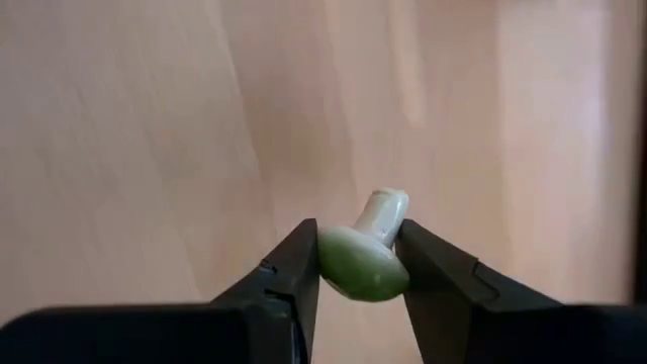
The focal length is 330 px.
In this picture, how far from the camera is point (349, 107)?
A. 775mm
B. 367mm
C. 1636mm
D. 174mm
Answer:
D.
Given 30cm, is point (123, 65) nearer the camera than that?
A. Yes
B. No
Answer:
A.
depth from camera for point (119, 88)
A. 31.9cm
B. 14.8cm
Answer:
B.
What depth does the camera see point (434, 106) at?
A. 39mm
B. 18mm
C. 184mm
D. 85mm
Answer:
C.
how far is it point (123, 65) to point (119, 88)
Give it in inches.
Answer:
0.4in
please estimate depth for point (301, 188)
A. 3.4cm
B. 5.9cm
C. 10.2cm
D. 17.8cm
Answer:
D.
